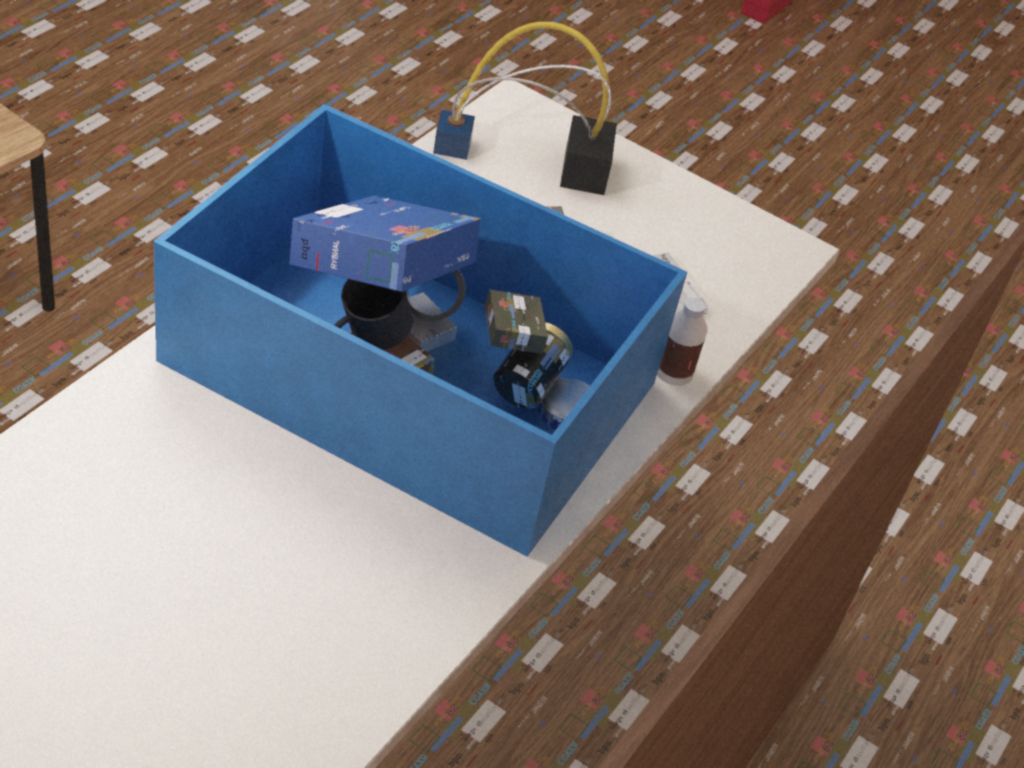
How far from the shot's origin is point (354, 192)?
2.386m

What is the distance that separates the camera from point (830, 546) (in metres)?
2.221

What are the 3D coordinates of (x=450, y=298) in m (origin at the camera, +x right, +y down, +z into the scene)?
(-0.093, -0.130, 2.388)

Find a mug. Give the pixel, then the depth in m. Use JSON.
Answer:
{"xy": [376, 314], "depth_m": 2.202}

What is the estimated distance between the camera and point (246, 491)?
206.6 cm

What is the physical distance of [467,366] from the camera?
2289 mm

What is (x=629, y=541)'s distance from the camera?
3258 mm

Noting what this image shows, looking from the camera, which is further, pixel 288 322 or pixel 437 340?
pixel 437 340

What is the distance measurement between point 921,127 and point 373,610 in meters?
3.071

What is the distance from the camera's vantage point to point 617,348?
230.8 cm

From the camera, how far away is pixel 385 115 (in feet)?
13.722

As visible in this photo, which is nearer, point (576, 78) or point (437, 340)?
point (437, 340)

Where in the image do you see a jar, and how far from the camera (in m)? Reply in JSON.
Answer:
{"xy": [533, 370], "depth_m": 2.171}

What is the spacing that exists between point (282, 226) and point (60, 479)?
1.772ft

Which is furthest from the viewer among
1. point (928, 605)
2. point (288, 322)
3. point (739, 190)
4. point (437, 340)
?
point (739, 190)

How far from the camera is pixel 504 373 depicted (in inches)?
85.60

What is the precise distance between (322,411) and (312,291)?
320 mm

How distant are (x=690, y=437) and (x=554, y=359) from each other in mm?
1355

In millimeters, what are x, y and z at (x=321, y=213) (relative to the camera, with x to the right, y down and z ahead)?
(-258, -231, 2133)
